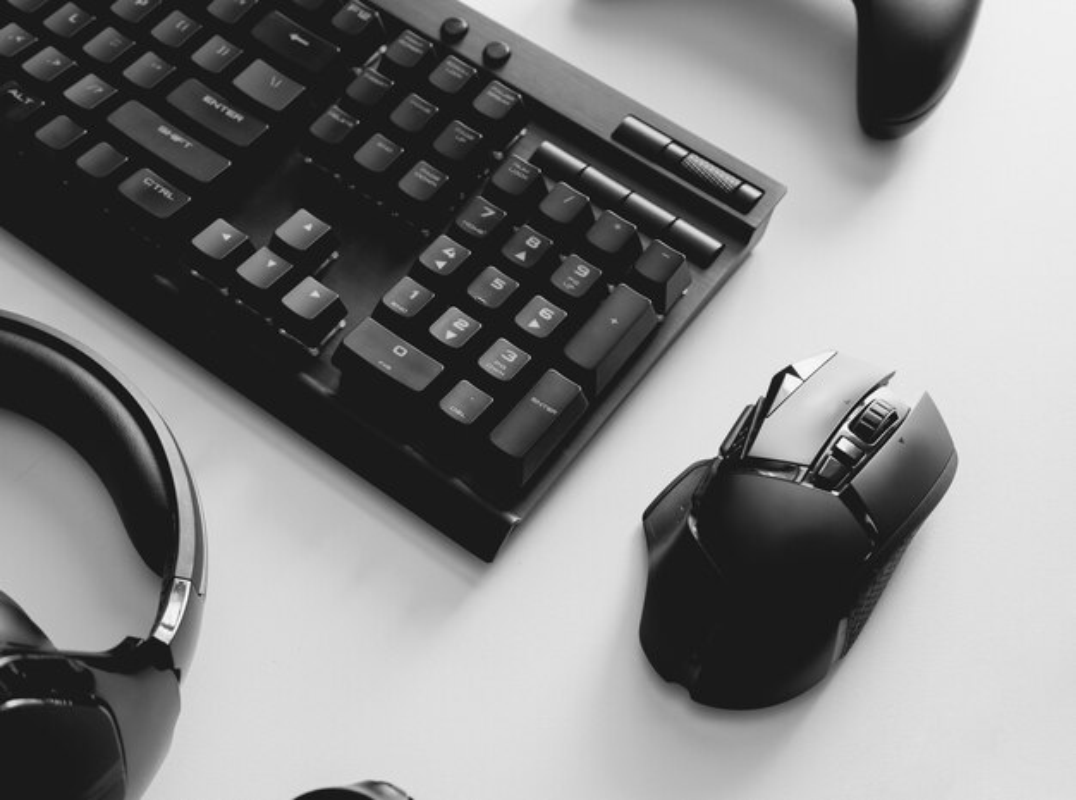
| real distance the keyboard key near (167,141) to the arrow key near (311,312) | 0.09m |
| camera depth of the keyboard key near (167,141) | 0.66m |
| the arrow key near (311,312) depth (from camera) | 0.63m |
